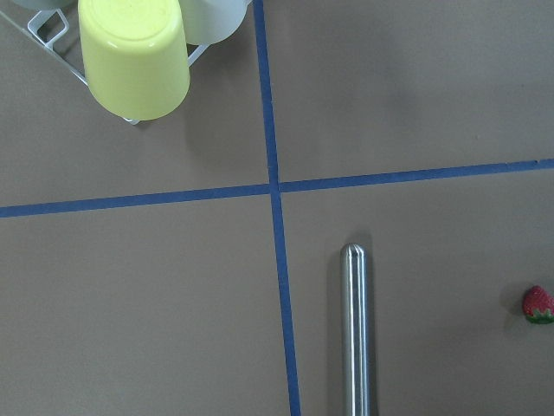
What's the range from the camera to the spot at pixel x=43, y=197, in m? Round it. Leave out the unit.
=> 0.38
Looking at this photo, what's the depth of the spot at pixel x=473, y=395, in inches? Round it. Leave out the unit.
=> 16
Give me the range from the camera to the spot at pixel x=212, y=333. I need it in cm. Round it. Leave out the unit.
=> 38
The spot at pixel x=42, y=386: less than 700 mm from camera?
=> yes
